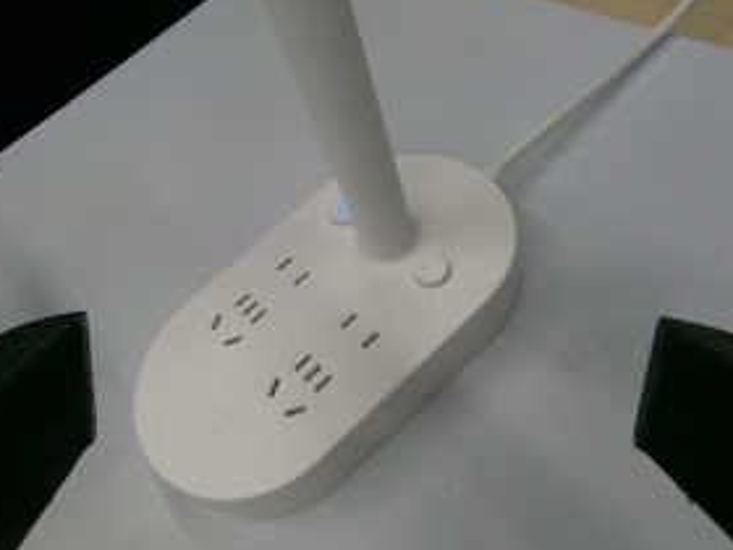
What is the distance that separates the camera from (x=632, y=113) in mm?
287

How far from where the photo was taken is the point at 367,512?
211 mm

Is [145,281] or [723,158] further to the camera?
[145,281]

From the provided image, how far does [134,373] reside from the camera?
0.891 feet

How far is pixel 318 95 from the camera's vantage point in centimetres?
16.8

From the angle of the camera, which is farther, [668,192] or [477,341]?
[668,192]

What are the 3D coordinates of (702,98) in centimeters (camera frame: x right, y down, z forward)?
(15.4, -8.1, 28.1)

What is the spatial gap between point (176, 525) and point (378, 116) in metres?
0.178

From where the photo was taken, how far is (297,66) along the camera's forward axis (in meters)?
0.163

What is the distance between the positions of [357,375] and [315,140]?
173 millimetres

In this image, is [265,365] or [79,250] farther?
[79,250]

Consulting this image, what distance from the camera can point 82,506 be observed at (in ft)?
0.780

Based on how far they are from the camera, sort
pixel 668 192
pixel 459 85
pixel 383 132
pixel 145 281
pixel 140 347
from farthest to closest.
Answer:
pixel 459 85 > pixel 145 281 > pixel 140 347 > pixel 668 192 > pixel 383 132

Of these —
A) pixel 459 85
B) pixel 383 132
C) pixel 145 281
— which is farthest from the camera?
pixel 459 85

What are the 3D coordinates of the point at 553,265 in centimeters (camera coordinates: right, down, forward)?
(7.8, -0.4, 25.1)

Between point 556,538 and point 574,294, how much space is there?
95mm

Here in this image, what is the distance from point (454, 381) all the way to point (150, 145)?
0.266 meters

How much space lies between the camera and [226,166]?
13.47 inches

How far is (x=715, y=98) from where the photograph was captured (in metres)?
0.280

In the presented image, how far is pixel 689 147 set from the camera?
0.268 meters

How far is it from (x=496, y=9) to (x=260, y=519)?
317 mm

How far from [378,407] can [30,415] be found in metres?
0.143

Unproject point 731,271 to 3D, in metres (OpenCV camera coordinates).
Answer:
(0.138, -0.001, 0.231)
